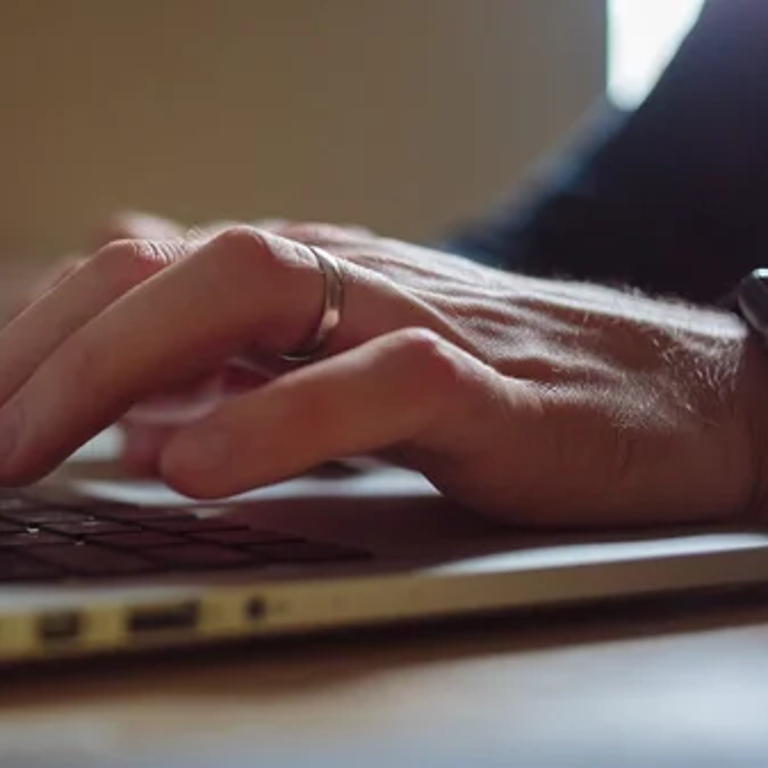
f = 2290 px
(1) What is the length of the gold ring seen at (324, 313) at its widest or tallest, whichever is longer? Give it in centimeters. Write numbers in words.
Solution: Two centimetres.
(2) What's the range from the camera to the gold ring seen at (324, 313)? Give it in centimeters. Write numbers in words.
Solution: Forty-two centimetres.
